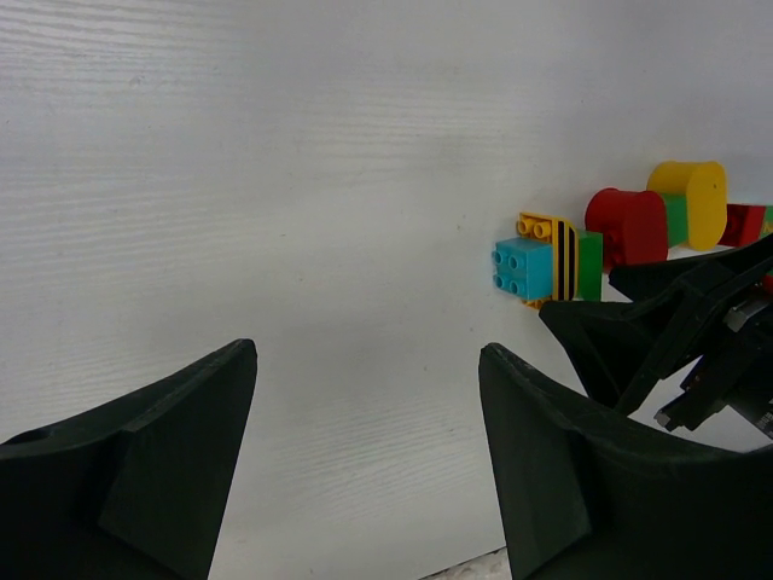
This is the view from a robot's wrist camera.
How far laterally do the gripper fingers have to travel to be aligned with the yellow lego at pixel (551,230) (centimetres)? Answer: Right: 11 cm.
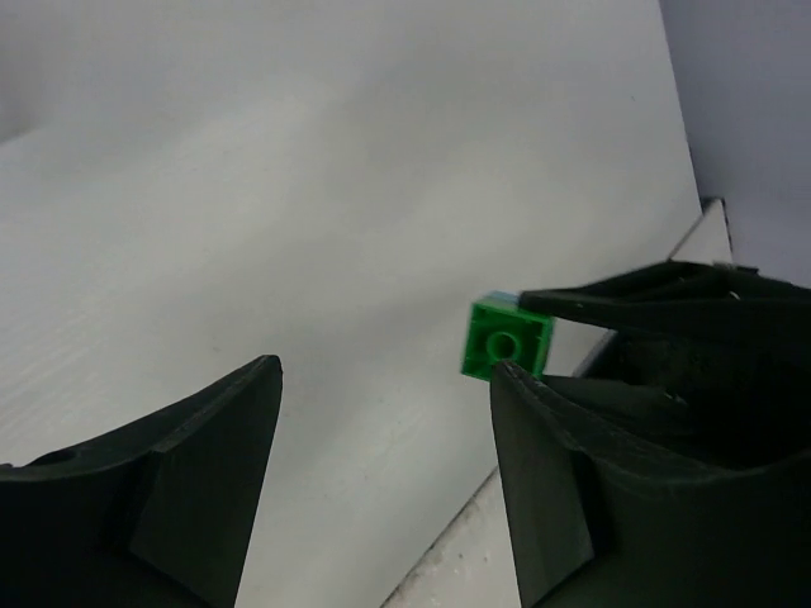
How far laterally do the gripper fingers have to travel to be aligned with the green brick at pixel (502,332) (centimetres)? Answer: Right: 5 cm.
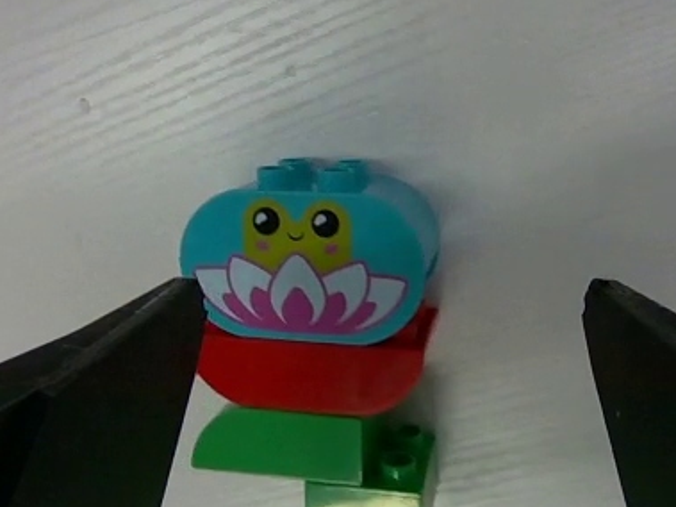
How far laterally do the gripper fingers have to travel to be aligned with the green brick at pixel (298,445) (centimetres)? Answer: Left: 2 cm.
